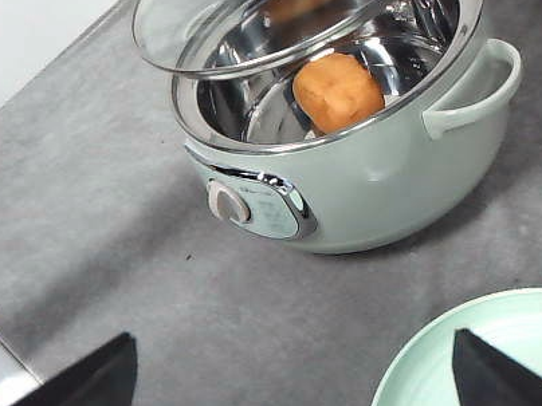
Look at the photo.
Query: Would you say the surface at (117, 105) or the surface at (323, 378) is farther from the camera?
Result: The surface at (117, 105)
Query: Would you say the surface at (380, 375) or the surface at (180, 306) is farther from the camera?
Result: The surface at (180, 306)
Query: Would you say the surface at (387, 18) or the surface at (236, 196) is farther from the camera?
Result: The surface at (387, 18)
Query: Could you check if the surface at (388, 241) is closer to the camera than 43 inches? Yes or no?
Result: Yes
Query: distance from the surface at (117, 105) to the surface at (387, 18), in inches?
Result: 15.1 inches
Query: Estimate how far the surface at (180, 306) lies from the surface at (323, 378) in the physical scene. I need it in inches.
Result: 5.9 inches
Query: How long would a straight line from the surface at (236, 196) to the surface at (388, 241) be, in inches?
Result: 4.6 inches
